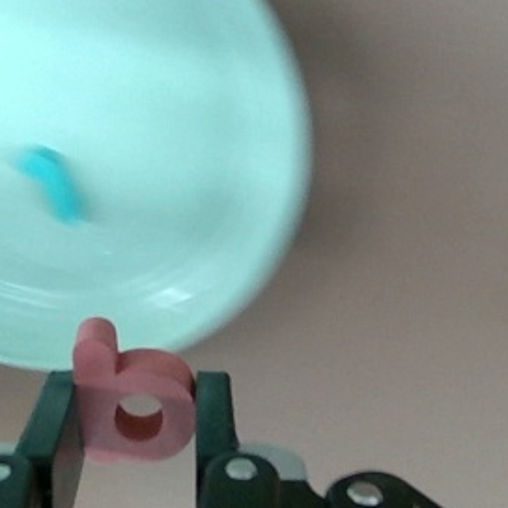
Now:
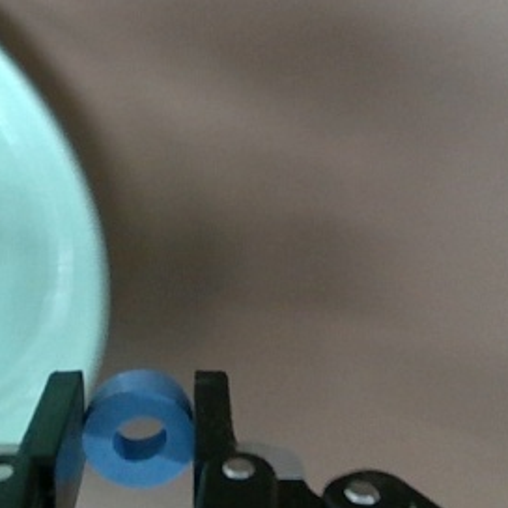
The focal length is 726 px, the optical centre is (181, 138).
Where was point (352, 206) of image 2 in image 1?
[491, 42]
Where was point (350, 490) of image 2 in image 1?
on the gripper
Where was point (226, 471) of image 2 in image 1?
on the gripper
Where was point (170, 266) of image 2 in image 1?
[339, 117]
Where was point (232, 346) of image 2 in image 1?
[395, 182]
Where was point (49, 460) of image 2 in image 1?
on the gripper
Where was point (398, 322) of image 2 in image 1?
out of view
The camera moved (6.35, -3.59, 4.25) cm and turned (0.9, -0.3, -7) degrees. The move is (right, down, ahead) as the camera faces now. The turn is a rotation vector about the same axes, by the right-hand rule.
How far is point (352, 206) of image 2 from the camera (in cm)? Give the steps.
Same point in image 1: (491, 42)
Lens distortion: small
With the camera's turn undone = (491, 42) rotated by (-0.9, 0.3, 7) degrees = (504, 92)
Disparity in x = 504 − 352 = 152 px
Pixels from centre = 504 − 181 = 323 px
Depth = (focal length × move right − pixels from centre × move ahead) / disparity = (726 × 6.35 − 323 × 4.25) / 152 = (4610.1 − 1372.75) / 152 = 3237.35 / 152 = 21.3 cm
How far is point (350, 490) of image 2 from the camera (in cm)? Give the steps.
Same point in image 1: it moves with the camera, so can't triangulate
Depth ≈ 10.9 cm
